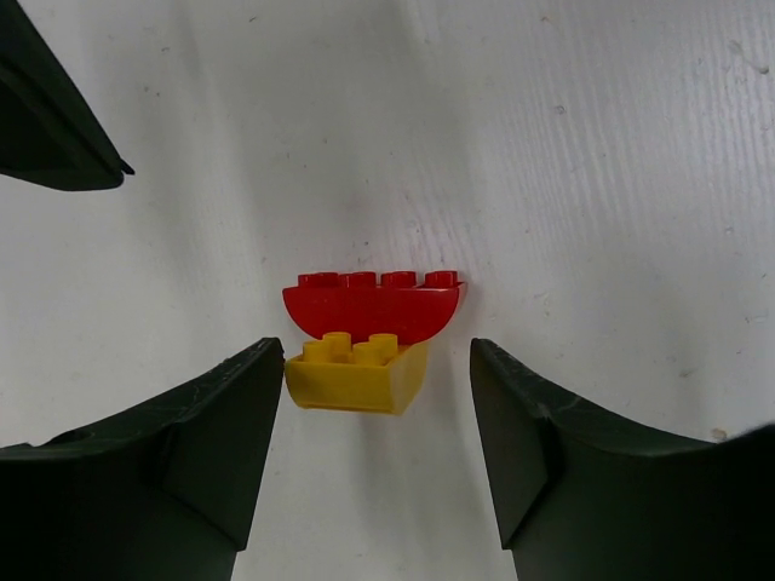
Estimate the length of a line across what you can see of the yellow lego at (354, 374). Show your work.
Actual size ≈ 1.9 cm
Edges: (352, 411), (357, 344)
Size in the image = √((357 - 352)² + (411 - 344)²) = 67 px
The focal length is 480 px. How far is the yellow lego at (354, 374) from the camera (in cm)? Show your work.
Distance from the camera = focal length · actual size / size in the image = 480 · 1.9 / 67 = 13.6 cm
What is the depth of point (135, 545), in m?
0.069
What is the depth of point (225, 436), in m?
0.103
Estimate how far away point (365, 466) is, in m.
0.203
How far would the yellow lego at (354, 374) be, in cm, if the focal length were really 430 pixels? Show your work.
Distance from the camera = focal length · actual size / size in the image = 430 · 1.9 / 67 = 12.2 cm
